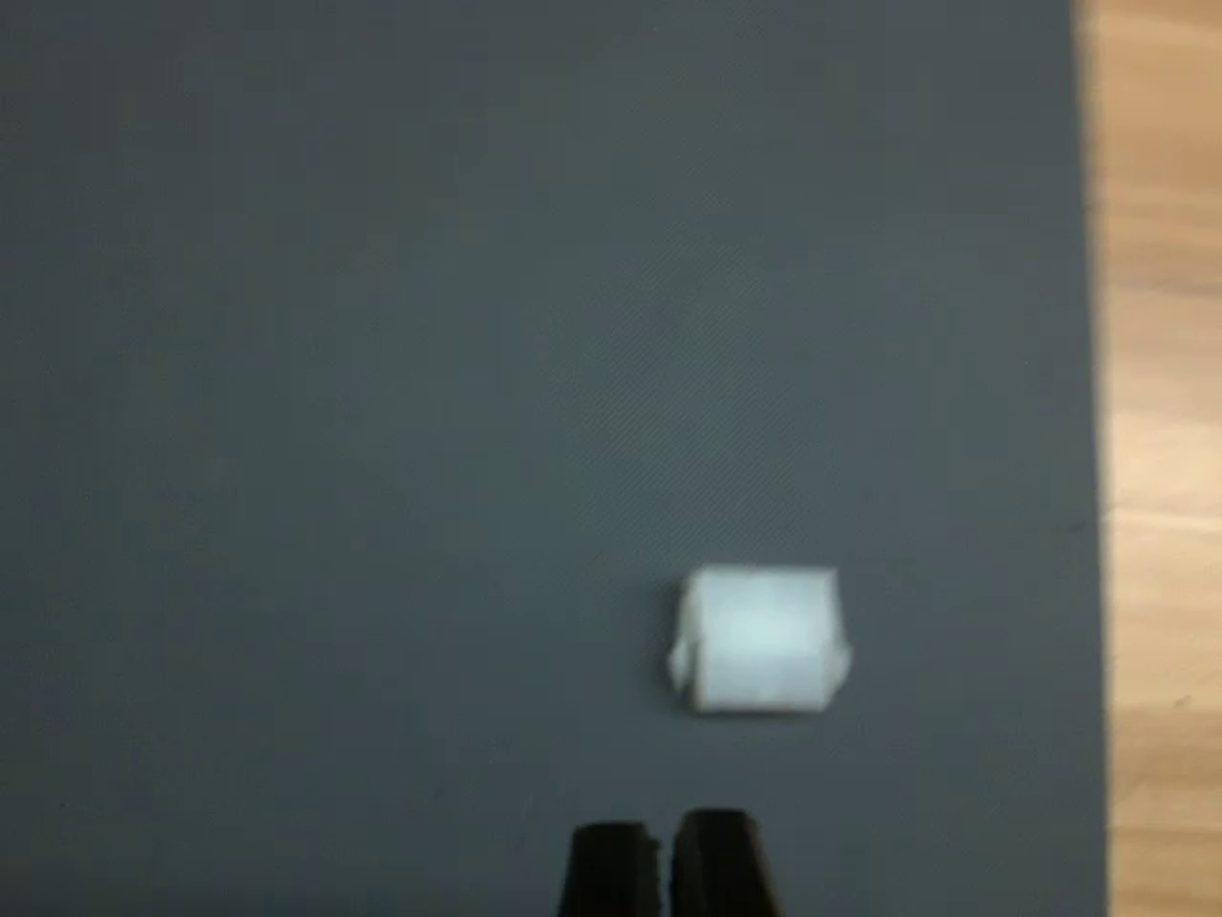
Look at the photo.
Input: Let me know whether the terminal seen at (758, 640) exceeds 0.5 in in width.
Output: yep
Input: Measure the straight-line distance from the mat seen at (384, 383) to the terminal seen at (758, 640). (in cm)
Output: About 8.3 cm, straight-line.
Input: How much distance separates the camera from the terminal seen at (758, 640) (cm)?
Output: About 20.4 cm from the camera.
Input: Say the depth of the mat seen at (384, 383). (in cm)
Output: Roughly 21.5 cm from the viewpoint.
